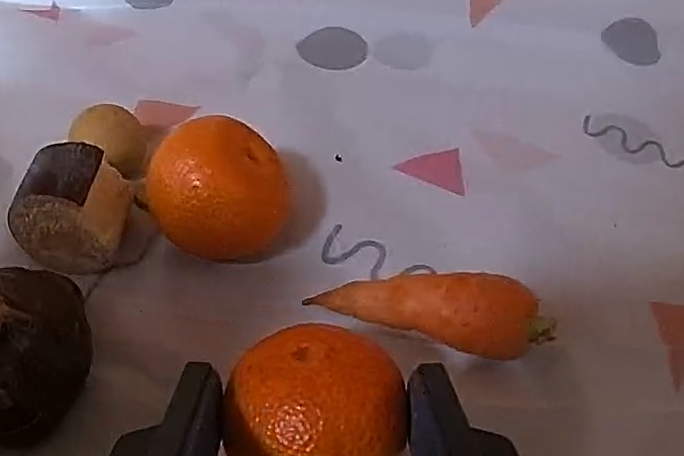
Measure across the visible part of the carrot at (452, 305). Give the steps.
Actual span ≈ 5.2 cm
Edges: (353, 281), (553, 331)
Span in pixels = √((553 − 353)² + (331 − 281)²) = 206 px
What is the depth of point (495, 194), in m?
0.192
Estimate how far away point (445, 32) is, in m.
0.260
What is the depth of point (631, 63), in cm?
24.3
